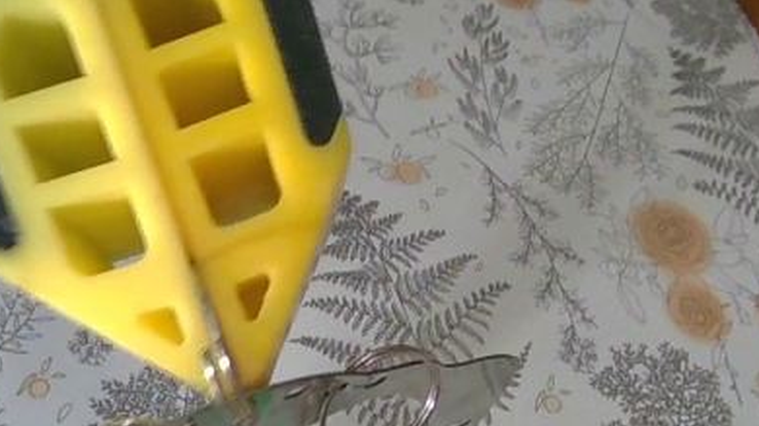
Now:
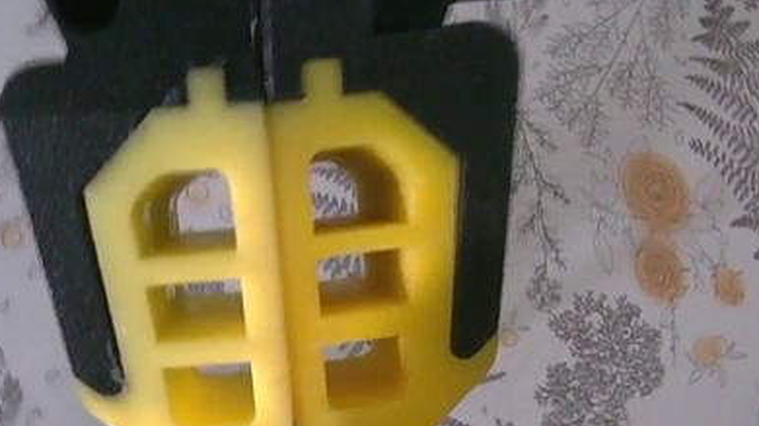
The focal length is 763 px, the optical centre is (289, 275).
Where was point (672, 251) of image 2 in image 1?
[705, 290]
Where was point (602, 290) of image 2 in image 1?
[640, 341]
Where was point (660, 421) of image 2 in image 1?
out of view
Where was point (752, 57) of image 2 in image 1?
[736, 97]
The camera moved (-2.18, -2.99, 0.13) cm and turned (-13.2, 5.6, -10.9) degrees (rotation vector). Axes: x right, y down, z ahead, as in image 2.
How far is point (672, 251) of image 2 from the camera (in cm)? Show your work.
Match in image 1: (705, 290)
Lens distortion: small
With the camera's turn undone = (705, 290) rotated by (13.2, -5.6, 10.9) degrees = (623, 186)
Shift in y = 186 - 251 = -65 px
Pixels from centre = 186 - 275 = -89 px
Depth = (focal length * move down - pixels from centre * move ahead) / shift = (763 * (-2.99) - (-89) * 0.13) / (-65) = (-2281.37 - (-11.57)) / (-65) = -2269.8 / (-65) = 34.9 cm
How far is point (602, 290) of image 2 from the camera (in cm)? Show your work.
Match in image 1: (640, 341)
Lens distortion: small
With the camera's turn undone = (640, 341) rotated by (13.2, -5.6, 10.9) degrees = (551, 222)
Shift in y = 222 - 290 = -68 px
Pixels from centre = 222 - 275 = -53 px
Depth = (focal length * move down - pixels from centre * move ahead) / shift = (763 * (-2.99) - (-53) * 0.13) / (-68) = (-2281.37 - (-6.89)) / (-68) = -2274.48 / (-68) = 33.4 cm
